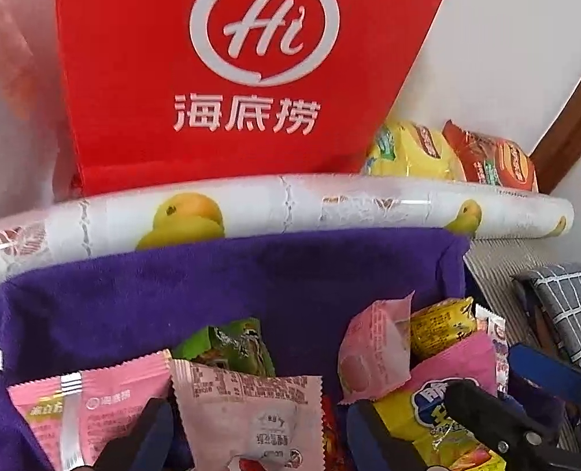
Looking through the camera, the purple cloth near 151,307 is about 0.200 metres away.
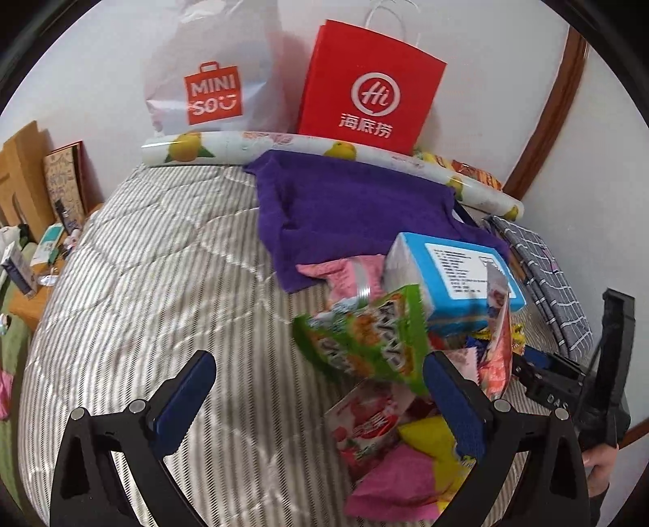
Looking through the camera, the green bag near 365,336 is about 0.130 metres away.
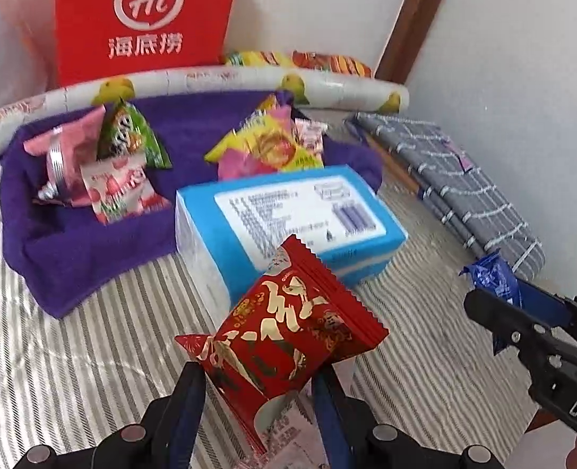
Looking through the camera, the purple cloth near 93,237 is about 0.192 metres away.
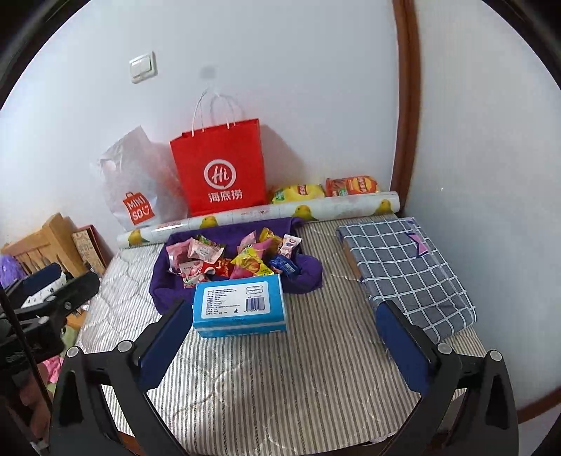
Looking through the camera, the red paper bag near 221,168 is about 0.515 metres away.
